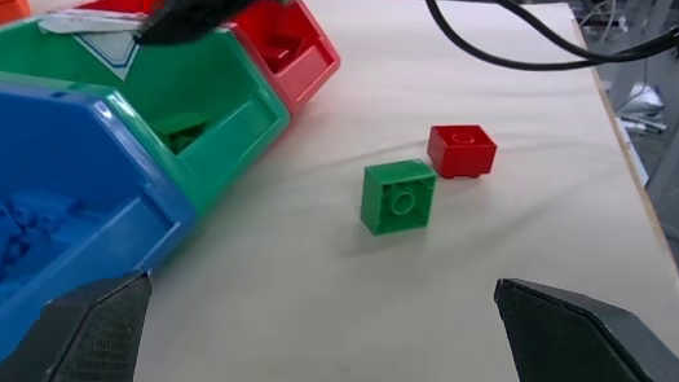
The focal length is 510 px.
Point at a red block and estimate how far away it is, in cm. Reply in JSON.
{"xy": [462, 150], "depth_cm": 30.3}
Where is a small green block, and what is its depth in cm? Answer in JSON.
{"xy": [398, 189], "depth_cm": 25.7}
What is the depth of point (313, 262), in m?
0.252
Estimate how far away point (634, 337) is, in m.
0.069
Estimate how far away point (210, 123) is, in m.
0.320
